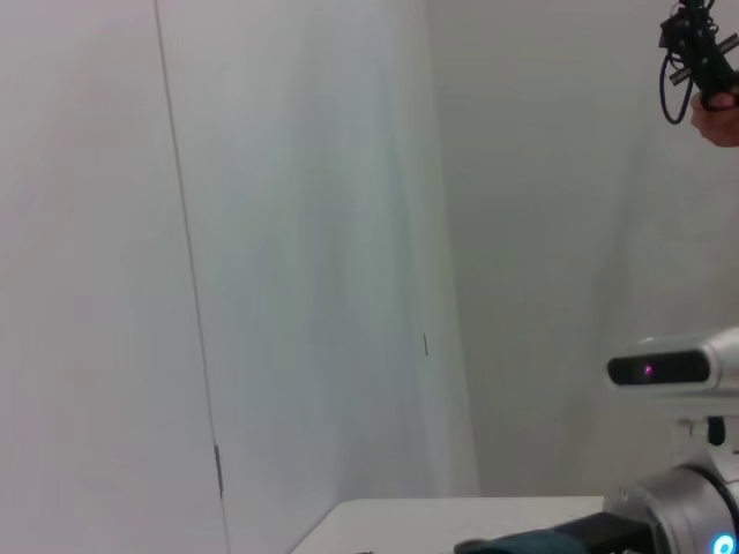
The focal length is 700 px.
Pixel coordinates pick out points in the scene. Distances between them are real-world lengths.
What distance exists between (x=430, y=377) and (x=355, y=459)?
41.2cm

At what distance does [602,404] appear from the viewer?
150.1 centimetres

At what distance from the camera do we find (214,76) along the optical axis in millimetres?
652

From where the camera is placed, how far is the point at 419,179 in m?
1.35

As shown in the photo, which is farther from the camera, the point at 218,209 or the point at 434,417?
the point at 434,417

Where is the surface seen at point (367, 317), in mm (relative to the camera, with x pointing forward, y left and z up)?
(979, -8, -53)

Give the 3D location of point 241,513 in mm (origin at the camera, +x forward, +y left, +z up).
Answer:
(618, 105, -204)

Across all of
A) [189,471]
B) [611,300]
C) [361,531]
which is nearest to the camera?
[189,471]

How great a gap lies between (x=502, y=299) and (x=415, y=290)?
378 millimetres

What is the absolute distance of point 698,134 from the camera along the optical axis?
1420mm

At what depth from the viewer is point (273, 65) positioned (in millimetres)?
775

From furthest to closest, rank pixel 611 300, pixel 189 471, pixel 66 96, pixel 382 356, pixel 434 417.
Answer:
pixel 611 300
pixel 434 417
pixel 382 356
pixel 189 471
pixel 66 96

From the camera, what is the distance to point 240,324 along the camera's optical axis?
64.7cm

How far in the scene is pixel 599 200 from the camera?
148.0cm

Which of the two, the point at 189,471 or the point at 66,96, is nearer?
the point at 66,96

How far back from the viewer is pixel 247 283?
669 mm

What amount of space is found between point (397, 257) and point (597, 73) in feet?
2.17

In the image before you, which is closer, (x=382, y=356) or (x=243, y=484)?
(x=243, y=484)

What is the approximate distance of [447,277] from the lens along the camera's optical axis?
149.5cm

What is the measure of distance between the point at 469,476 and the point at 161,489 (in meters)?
1.07

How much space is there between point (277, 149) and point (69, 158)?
1.050 ft

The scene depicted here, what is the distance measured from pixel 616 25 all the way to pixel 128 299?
50.70 inches

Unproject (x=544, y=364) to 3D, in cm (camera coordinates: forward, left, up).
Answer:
(152.7, -39.5, -18.2)
